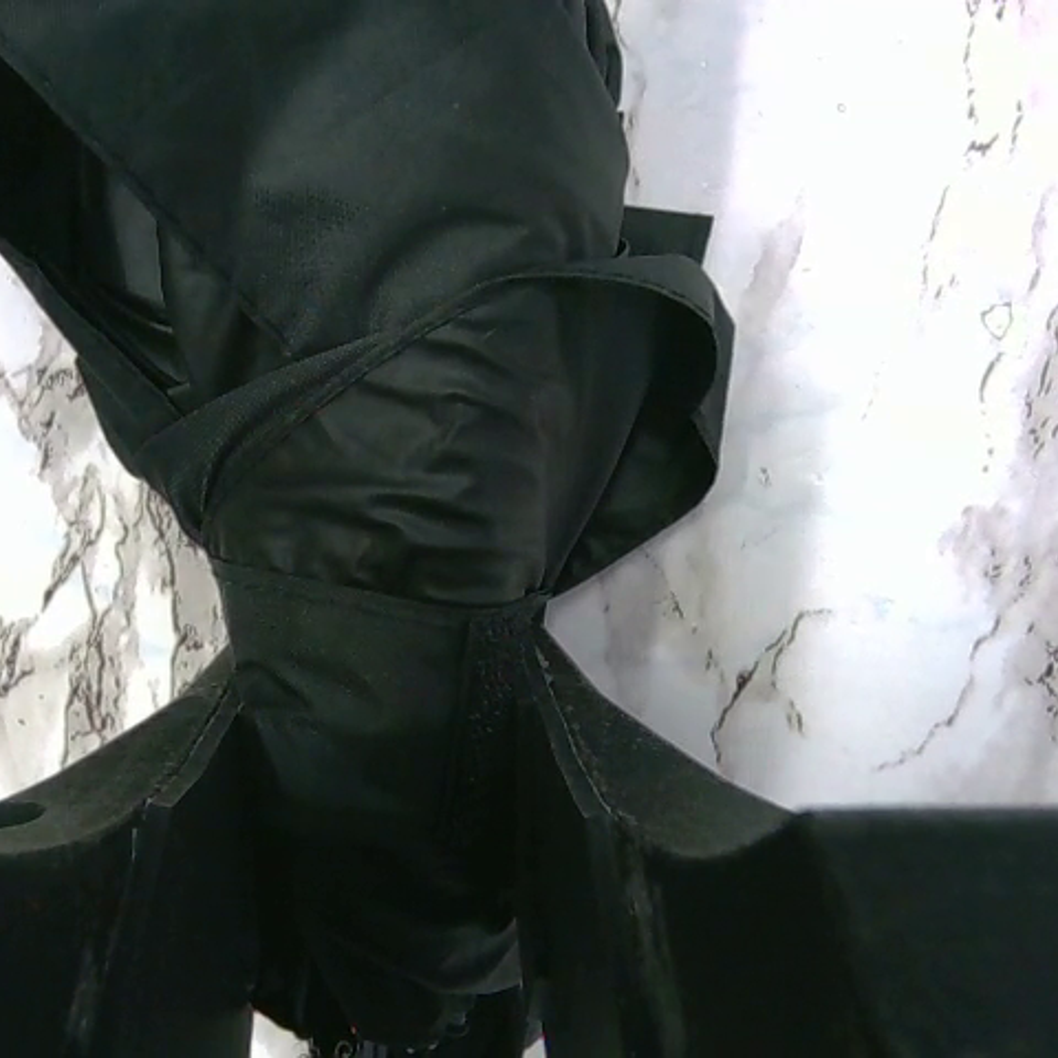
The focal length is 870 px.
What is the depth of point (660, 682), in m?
0.14
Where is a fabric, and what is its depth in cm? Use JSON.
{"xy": [340, 263], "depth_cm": 9.0}
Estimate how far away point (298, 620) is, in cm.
10.2
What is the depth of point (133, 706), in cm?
18.3
